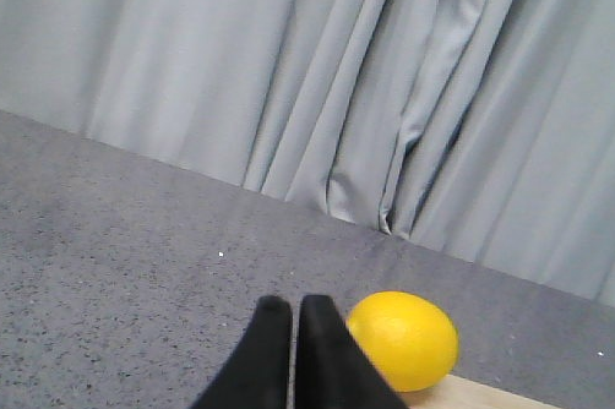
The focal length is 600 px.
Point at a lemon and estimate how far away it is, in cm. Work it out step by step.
Position in the image: (403, 332)
Opposite edges: (373, 294), (441, 378)
Size in the image = √((441 - 373)² + (378 - 294)²) = 108 px
True size ≈ 7.0 cm
Distance = focal length × true size / size in the image = 600 × 7.0 / 108 = 38.9 cm
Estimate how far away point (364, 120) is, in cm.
74.2
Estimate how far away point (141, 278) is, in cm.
47.7
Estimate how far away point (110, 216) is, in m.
0.558
